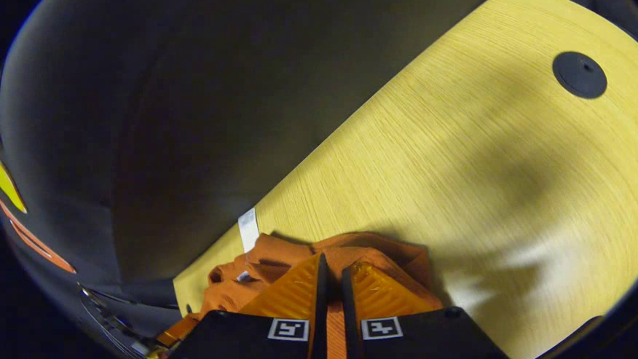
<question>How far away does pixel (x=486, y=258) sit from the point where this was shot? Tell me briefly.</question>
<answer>The range from the camera to pixel (x=486, y=258) is 12.8 cm.</answer>
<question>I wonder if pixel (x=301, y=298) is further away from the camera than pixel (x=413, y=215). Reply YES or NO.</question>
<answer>NO</answer>
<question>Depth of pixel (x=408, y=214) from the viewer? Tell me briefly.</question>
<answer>The z-distance from the camera to pixel (x=408, y=214) is 18.2 cm.</answer>
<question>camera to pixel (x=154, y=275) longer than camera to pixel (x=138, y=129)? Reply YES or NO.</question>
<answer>YES</answer>
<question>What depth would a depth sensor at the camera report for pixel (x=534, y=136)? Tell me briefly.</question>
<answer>Seen from the camera, pixel (x=534, y=136) lies at a depth of 11.9 cm.</answer>
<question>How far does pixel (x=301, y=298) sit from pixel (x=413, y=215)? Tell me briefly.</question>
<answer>Going straight from pixel (x=413, y=215) to pixel (x=301, y=298) covers 12.3 cm.</answer>
